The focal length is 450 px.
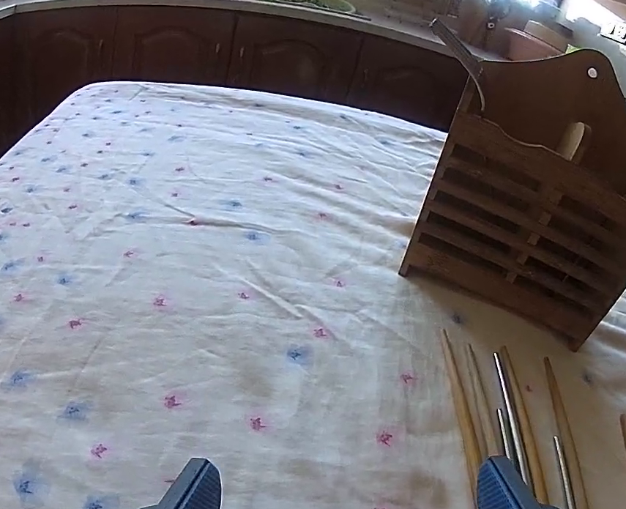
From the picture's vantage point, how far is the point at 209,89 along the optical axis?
0.505 m

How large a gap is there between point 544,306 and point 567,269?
32 mm

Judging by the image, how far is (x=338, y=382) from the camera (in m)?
0.209

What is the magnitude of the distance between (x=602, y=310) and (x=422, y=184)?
208 millimetres

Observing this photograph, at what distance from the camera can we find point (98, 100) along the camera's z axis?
0.454 m

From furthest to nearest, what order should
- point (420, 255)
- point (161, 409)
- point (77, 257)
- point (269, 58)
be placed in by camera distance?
point (269, 58) → point (420, 255) → point (77, 257) → point (161, 409)

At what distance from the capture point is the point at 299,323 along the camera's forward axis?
0.235 metres

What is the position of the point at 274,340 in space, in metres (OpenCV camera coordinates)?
(-0.019, 0.043, 0.222)

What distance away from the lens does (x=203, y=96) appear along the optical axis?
48.6 centimetres

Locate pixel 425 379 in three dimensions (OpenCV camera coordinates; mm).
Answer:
(58, 63, 221)

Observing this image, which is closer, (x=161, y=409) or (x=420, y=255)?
(x=161, y=409)

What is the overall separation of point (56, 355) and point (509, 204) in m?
0.254

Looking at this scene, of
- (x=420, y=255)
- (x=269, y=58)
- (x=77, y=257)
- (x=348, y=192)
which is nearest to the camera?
(x=77, y=257)

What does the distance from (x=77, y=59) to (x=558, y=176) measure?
1.357 metres

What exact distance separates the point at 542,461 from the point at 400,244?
180 mm

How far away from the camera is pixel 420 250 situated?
11.09 inches

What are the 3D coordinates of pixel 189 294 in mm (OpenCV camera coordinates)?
(-66, 20, 236)

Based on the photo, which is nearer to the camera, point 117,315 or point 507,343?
point 117,315

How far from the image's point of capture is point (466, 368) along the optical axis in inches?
9.23

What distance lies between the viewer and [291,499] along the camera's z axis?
15.6 cm

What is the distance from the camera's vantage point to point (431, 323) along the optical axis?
0.259 m

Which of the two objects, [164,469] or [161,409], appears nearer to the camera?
[164,469]

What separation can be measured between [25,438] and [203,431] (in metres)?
0.079
